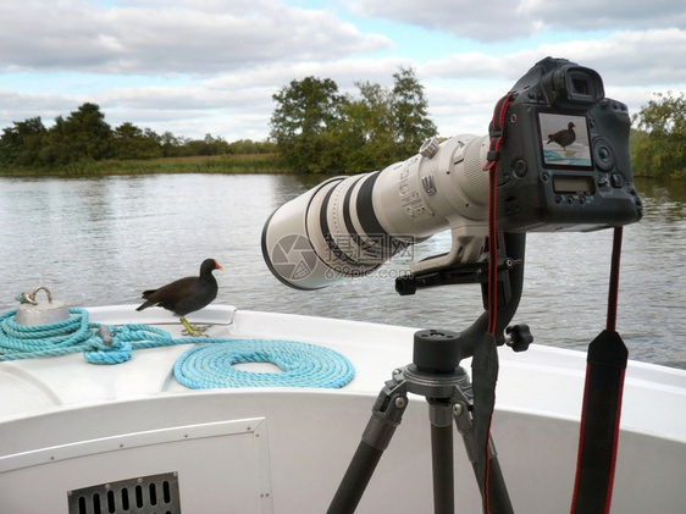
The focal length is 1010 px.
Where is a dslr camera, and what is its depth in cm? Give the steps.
Pixel: (453, 186)
Edge pixels: (266, 259), (629, 131)
Apparent span = √((629 − 266)² + (259 − 131)²) = 385 px
Actual span ≈ 40.8 cm
Distance = focal length × actual span / apparent span = 1010 × 40.8 / 385 = 107.0 cm
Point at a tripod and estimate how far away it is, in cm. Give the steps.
Pixel: (442, 415)
Edge pixels: (352, 510), (454, 335)
Apparent span = √((454 − 352)² + (510 − 335)²) = 203 px
Actual span ≈ 21.2 cm
Distance = focal length × actual span / apparent span = 1010 × 21.2 / 203 = 105.5 cm
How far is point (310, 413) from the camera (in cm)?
126.4
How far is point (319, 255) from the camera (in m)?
1.326
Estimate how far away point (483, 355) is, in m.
0.978
